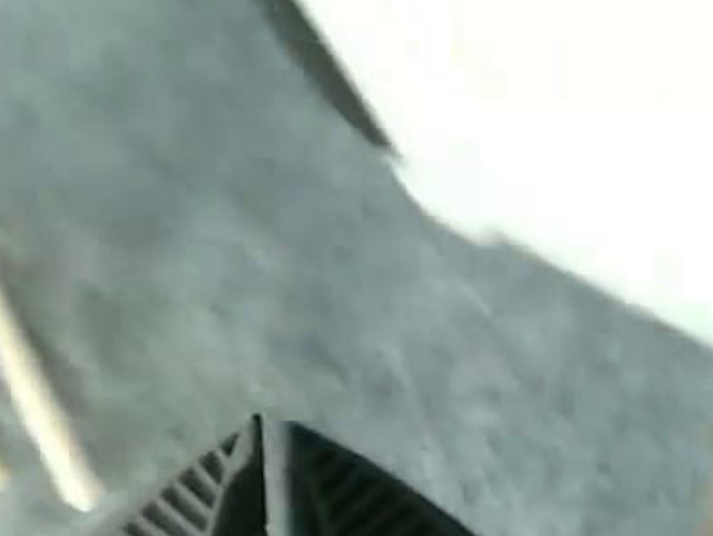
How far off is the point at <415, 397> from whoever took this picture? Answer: 162 millimeters
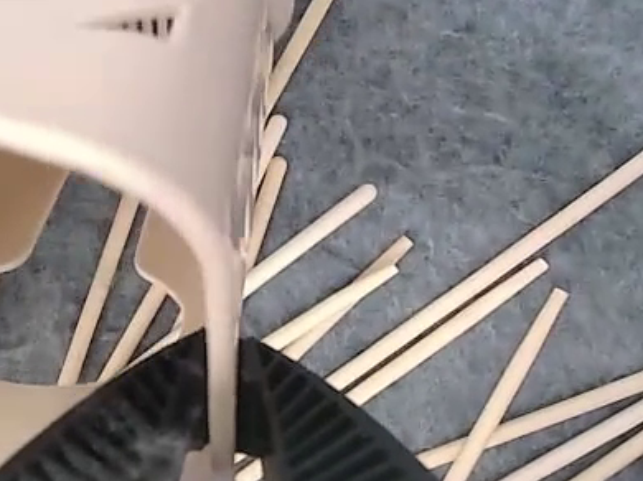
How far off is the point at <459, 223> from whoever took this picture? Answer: 238 millimeters
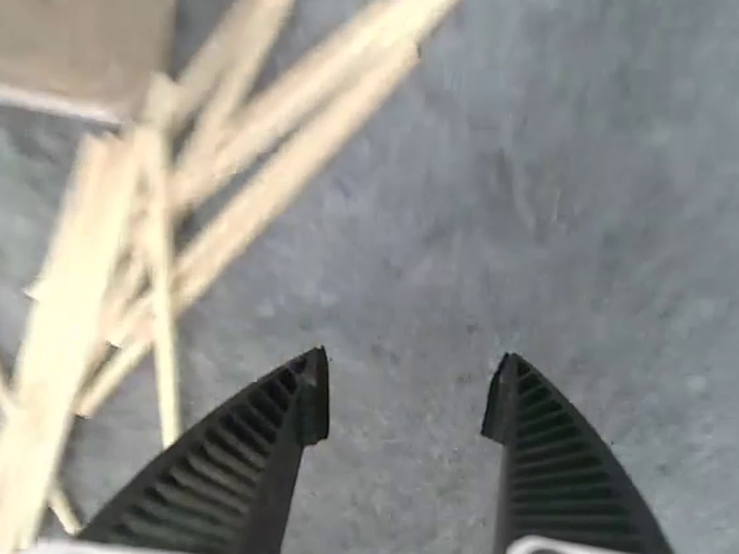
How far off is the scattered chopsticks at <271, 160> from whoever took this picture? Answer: 228 millimeters
